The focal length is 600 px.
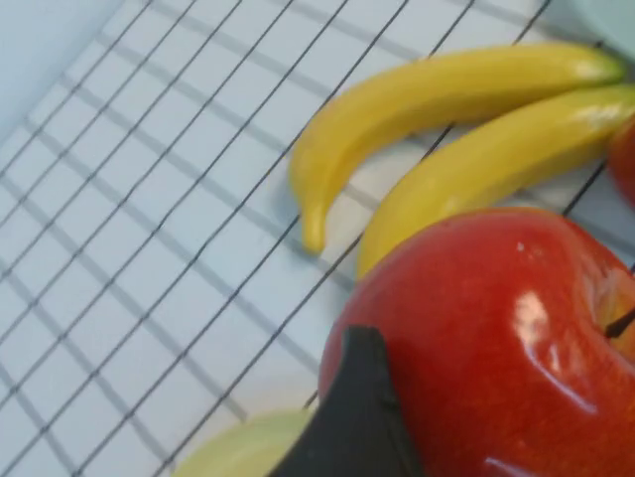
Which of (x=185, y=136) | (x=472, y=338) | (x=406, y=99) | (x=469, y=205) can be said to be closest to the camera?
(x=472, y=338)

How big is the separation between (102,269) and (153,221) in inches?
1.85

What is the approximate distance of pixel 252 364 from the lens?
1.081 feet

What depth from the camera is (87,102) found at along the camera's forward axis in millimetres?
464

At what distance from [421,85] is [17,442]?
32.3 centimetres

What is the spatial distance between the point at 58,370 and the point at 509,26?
0.342 m

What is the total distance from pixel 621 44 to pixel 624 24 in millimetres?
13

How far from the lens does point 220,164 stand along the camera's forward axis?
1.282 feet

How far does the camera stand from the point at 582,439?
0.082m

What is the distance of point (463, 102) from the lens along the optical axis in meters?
0.312

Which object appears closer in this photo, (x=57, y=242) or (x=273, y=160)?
(x=273, y=160)

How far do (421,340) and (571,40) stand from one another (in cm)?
27.6

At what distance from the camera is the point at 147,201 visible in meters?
0.406

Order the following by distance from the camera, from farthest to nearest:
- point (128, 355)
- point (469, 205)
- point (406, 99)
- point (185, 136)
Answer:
point (185, 136) → point (128, 355) → point (406, 99) → point (469, 205)

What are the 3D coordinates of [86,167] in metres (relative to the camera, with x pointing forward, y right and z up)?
(0.440, -0.166, 0.058)

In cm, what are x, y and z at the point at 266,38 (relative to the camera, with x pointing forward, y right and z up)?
(41.2, -3.2, 14.3)

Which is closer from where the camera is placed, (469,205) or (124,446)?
(469,205)

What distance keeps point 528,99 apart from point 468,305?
244 mm

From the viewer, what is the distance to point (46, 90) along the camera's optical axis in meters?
0.488

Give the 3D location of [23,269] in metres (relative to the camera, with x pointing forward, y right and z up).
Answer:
(0.429, -0.206, -0.016)

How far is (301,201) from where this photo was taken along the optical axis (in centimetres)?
33.3

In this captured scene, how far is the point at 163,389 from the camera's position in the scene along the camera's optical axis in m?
0.349

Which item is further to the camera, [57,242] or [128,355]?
[57,242]
